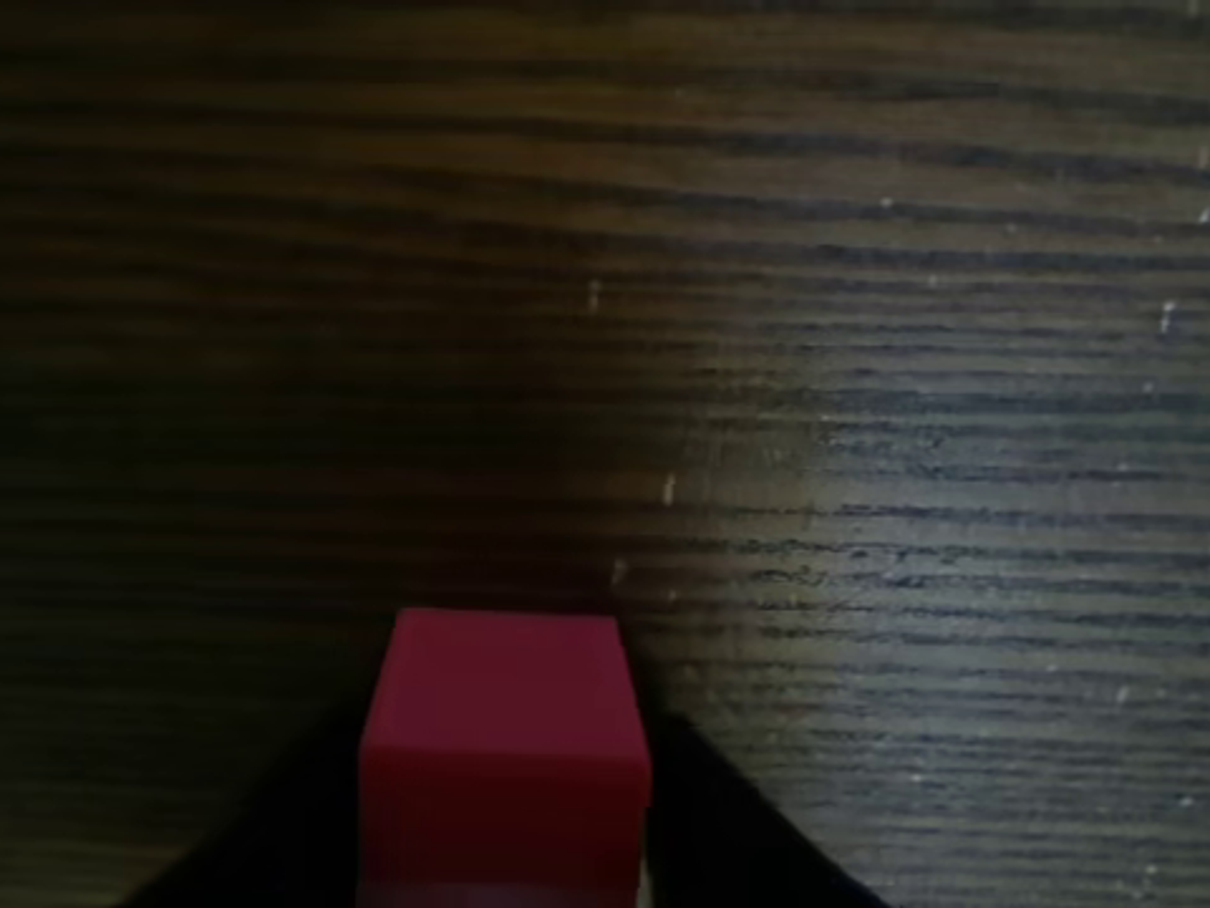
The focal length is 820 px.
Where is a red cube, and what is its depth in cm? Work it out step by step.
Pixel: (502, 747)
Endpoints: (361, 757), (646, 757)
Apparent size = 646 - 361 = 285 px
True size ~ 2.5 cm
Distance = focal length * true size / apparent size = 820 * 2.5 / 285 = 7.2 cm
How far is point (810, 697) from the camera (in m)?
0.098
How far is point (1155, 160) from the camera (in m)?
0.081
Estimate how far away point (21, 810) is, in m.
0.106
